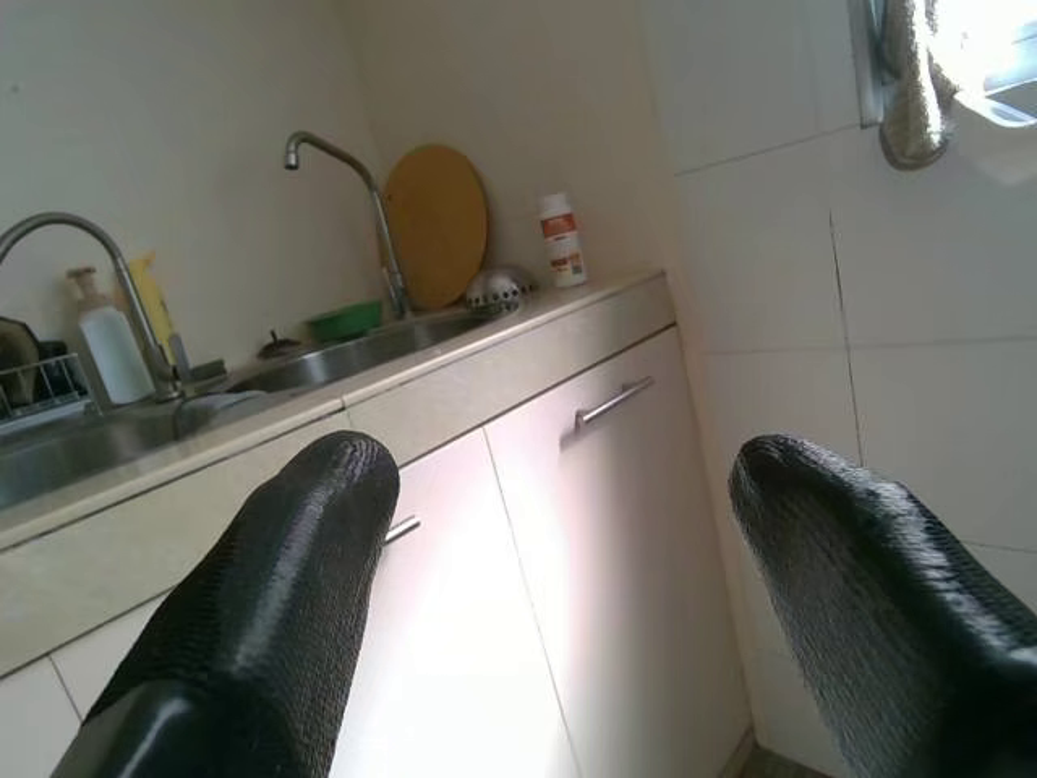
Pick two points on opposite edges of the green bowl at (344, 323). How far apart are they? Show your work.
True span ≈ 13.0 cm
Opposite edges: (308, 336), (381, 311)
Apparent span = √((381 - 308)² + (336 - 311)²) = 77 px
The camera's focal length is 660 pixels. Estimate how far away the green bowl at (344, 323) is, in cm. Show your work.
Distance = focal length · true span / apparent span = 660 · 13.0 / 77 = 111.4 cm
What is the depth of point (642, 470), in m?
0.87
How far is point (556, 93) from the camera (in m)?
0.93
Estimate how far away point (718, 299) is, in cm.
86.7
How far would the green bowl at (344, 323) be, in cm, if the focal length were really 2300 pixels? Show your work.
Distance = focal length · true span / apparent span = 2300 · 13.0 / 77 = 388.3 cm
